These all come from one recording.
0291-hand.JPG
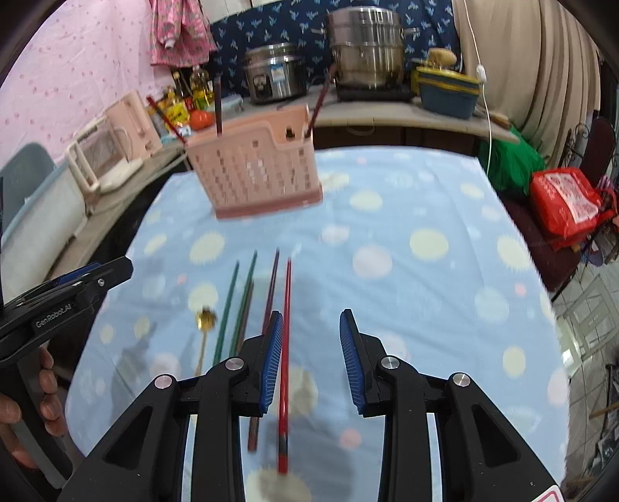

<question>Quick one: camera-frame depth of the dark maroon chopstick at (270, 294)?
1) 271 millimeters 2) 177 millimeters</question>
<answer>1)</answer>
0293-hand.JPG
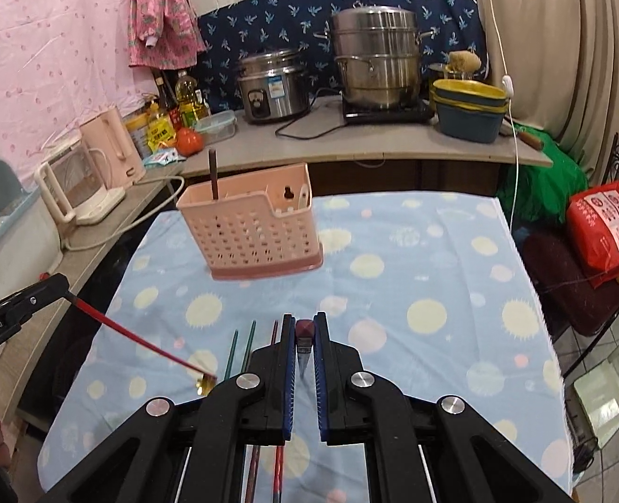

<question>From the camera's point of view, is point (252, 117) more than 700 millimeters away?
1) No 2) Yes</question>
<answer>2)</answer>
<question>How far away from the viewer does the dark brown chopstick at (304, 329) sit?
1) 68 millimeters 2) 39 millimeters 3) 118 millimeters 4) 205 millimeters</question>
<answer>3)</answer>
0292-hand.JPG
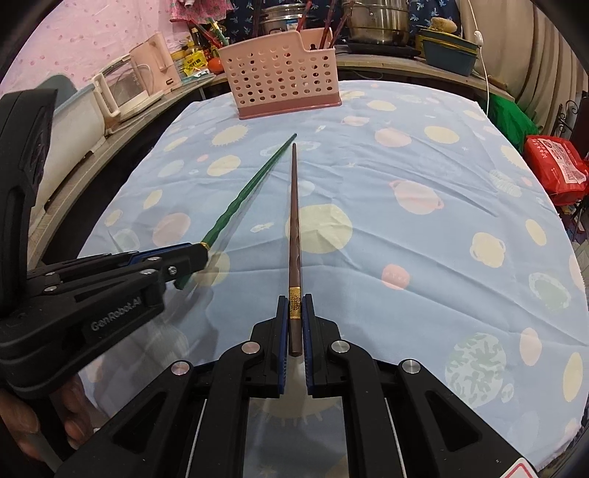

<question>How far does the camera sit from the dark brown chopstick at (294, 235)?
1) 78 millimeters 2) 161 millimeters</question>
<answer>2)</answer>
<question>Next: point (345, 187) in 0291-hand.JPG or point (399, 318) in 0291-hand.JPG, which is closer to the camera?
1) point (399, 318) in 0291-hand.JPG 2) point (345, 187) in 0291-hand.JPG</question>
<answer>1)</answer>
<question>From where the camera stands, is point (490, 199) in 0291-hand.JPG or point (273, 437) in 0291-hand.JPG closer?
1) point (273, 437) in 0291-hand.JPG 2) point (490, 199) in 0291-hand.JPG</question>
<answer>1)</answer>
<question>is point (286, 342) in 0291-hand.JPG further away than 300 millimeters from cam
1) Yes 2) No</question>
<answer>2)</answer>
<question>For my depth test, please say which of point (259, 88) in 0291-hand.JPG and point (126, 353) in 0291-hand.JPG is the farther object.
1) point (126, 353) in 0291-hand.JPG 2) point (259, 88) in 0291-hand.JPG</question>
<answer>2)</answer>
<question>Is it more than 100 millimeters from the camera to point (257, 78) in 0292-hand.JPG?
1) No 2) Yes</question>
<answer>2)</answer>
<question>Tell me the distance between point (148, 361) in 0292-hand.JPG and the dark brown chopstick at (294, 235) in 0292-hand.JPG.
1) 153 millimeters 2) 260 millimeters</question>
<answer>1)</answer>
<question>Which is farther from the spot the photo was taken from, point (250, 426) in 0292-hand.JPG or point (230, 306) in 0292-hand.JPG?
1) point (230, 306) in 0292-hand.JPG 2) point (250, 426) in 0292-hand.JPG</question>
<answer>1)</answer>
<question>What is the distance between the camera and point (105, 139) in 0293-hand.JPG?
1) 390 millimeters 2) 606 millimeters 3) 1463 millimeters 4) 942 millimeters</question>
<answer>2)</answer>
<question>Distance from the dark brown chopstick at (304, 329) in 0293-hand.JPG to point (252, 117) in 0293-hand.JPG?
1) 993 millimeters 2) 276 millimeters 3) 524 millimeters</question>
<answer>1)</answer>
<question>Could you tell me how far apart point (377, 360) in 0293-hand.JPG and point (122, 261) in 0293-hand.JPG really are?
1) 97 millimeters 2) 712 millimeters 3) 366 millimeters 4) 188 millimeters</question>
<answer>2)</answer>
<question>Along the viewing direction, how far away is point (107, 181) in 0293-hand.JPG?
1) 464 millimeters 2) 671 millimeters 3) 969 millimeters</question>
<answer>2)</answer>
